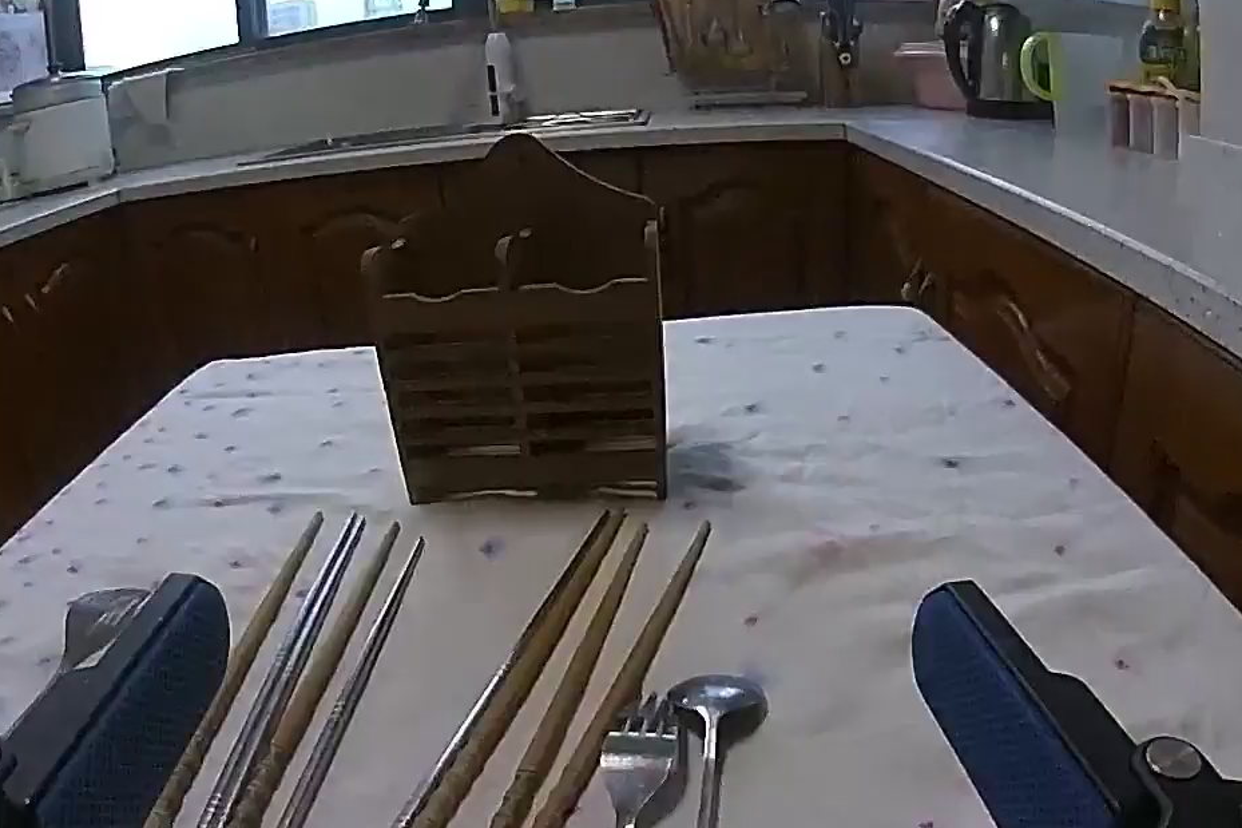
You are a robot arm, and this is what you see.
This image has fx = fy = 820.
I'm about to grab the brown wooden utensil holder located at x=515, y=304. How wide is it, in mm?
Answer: roughly 138 mm
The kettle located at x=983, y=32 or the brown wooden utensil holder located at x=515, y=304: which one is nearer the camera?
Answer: the brown wooden utensil holder
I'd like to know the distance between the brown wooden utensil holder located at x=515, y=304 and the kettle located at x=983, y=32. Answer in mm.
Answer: roughly 1418 mm
